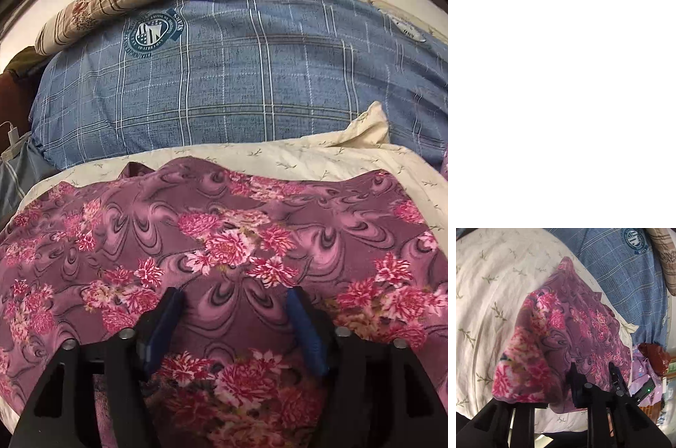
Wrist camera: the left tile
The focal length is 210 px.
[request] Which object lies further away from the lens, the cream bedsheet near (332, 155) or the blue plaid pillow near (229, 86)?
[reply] blue plaid pillow
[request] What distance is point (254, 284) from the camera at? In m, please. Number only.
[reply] 0.107
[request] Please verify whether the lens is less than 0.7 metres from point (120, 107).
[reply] Yes
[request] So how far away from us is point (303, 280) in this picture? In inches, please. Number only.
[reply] 4.1
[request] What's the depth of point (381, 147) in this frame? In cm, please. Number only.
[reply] 26.1
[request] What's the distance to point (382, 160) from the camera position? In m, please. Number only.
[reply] 0.238
